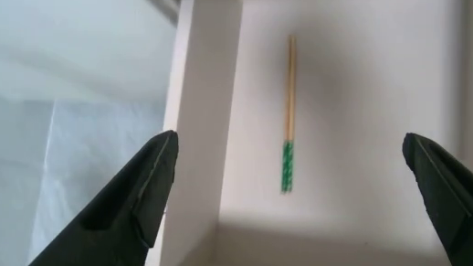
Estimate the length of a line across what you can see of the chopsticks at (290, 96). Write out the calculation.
Real span ≈ 22.6 cm
Edge pixels: (286, 193), (294, 37)
Span in the image = √((294 − 286)² + (193 − 37)²) = 156 px
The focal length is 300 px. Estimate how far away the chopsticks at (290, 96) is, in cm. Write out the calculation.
Depth = focal length × real span ÷ span in the image = 300 × 22.6 ÷ 156 = 43.5 cm
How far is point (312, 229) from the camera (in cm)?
41.5
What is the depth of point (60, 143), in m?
1.071
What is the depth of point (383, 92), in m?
0.398
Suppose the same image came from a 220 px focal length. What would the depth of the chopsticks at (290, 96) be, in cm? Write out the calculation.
Depth = focal length × real span ÷ span in the image = 220 × 22.6 ÷ 156 = 31.9 cm
